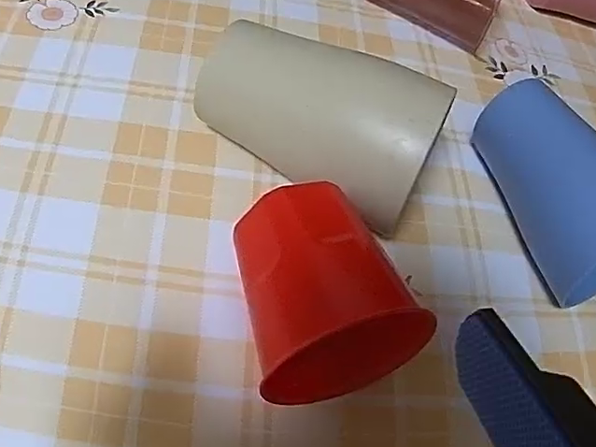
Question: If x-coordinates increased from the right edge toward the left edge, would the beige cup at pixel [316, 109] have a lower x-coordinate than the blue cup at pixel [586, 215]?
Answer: no

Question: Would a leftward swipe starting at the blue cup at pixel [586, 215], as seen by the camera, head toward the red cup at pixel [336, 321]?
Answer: yes

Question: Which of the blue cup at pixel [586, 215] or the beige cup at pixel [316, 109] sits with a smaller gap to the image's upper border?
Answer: the beige cup

